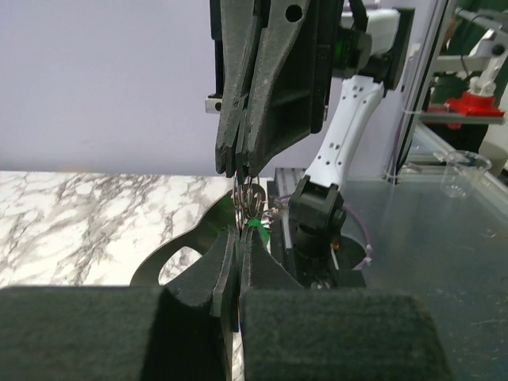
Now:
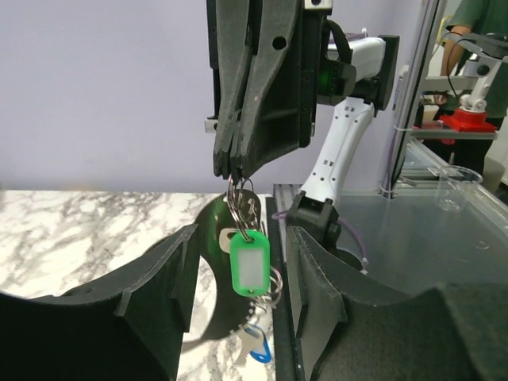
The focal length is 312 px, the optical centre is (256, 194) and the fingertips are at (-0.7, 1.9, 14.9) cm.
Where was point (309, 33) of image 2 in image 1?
[327, 1]
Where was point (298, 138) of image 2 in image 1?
[310, 123]
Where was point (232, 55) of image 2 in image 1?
[238, 26]
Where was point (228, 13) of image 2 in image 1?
out of view
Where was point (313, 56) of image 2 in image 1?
[331, 29]
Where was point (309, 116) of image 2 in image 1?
[323, 98]
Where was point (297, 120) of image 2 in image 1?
[309, 102]
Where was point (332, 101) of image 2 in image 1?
[344, 74]
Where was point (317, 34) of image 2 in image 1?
[335, 3]
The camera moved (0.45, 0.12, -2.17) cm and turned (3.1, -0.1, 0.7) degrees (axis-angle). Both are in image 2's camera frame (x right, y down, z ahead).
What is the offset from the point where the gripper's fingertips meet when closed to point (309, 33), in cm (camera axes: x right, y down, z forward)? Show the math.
Same point in image 1: (327, 1)
Lens distortion: small
Without the rotation = (327, 1) rotated by (-3.1, 0.1, -0.7) degrees = (323, 23)
Shift in x = 323 - 309 = 14 px
Pixels from centre = 323 - 256 = 67 px
Depth = (focal length * move right - pixels from centre * move ahead) / shift = (312 * 0.45 - 67 * (-2.17)) / 14 = (140.4 - (-145.39)) / 14 = 285.79 / 14 = 20.4 cm
Right of the camera = (x - centre x) * depth / focal length = (309 - 256) * 20.4 / 312 = 3.5 cm
Down from the camera = (y - centre y) * depth / focal length = (33 - 194) * 20.4 / 312 = -10.5 cm
From the fingertips = (right, down, depth) - fingertips = (3.5, -10.5, 20.4) - (-0.7, 1.9, 14.9) = (4.2, -12.4, 5.5) cm
Between the fingers? no
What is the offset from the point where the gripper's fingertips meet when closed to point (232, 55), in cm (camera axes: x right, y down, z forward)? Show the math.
Same point in image 1: (238, 26)
Lens distortion: small
Without the rotation = (238, 26) rotated by (-3.1, 0.1, -0.7) degrees = (237, 47)
Shift in y = 47 - 55 = -8 px, too small to triangulate
Depth ≈ 17.3 cm
Right of the camera = (x - centre x) * depth / focal length = (232 - 256) * 17.3 / 312 = -1.3 cm
Down from the camera = (y - centre y) * depth / focal length = (55 - 194) * 17.3 / 312 = -7.7 cm
From the fingertips = (right, down, depth) - fingertips = (-1.3, -7.7, 17.3) - (-0.7, 1.9, 14.9) = (-0.6, -9.6, 2.4) cm
Between the fingers? no
